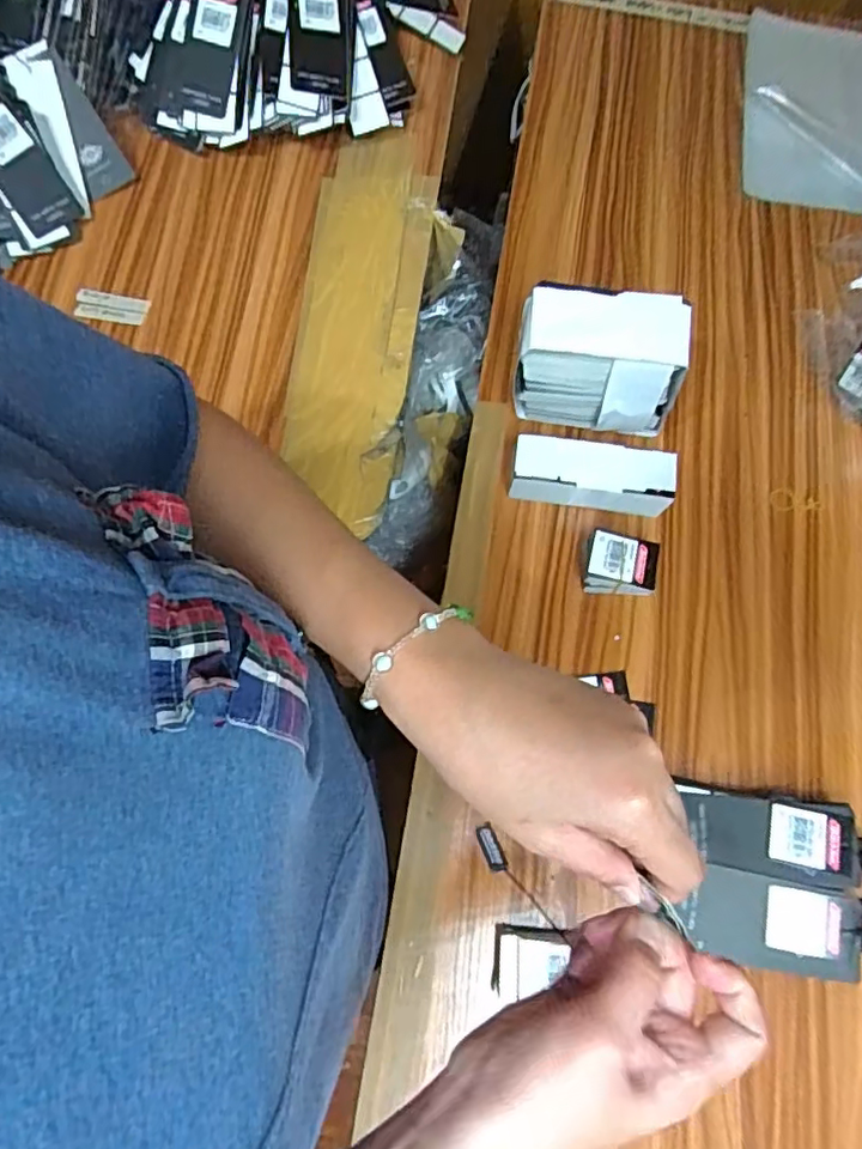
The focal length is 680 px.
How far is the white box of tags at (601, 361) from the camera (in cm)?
52.5
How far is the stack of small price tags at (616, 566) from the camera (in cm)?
51.9
